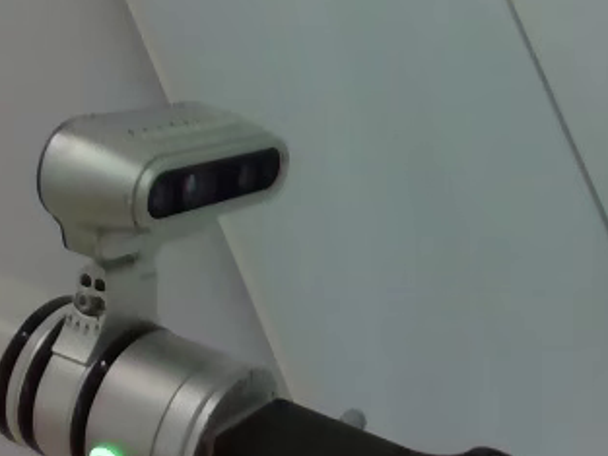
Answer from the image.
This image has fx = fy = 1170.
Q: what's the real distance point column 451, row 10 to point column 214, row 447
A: Approx. 16.3 inches.
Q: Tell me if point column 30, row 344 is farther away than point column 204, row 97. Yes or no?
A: No.
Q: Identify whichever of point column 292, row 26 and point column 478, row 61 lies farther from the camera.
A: Point column 292, row 26.
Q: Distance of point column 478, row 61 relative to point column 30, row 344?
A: Approx. 15.5 inches.
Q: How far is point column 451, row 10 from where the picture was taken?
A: Approx. 29.6 inches.
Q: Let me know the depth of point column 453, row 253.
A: Approx. 32.2 inches.
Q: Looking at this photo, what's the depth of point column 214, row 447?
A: Approx. 16.8 inches.
